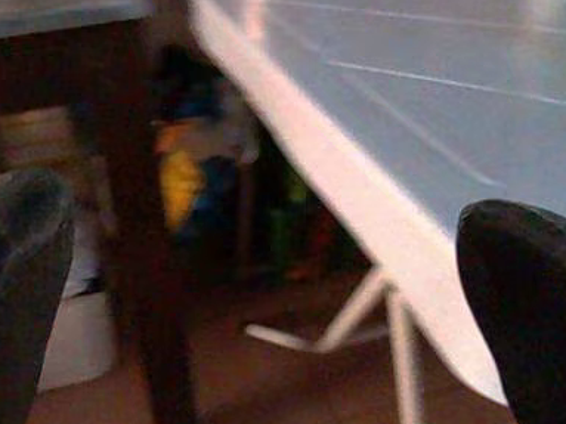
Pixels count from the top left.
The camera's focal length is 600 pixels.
depth of pixel <361, 201>
Report lengths in inches. Reply in plain English.
Roughly 9.6 inches.
Which object, pixel <447, 71> or pixel <105, 19>, has more distance to the camera? Reply in plain English.
That's pixel <105, 19>.
Which of these two is further from the camera: pixel <522, 353>, pixel <86, 312>? Reply in plain English.
Pixel <86, 312> is further away.
delta depth pixel <259, 77> vs pixel <528, 105> in inches? Reply in plain English.
Approximately 3.0 inches.
Distance, pixel <86, 312> to pixel <528, 105> in inches? Reply in plain English.
The distance is about 32.1 inches.
dist pixel <105, 19> to pixel <361, 201> in inches? Reply in plain English.
Around 13.2 inches, point to point.
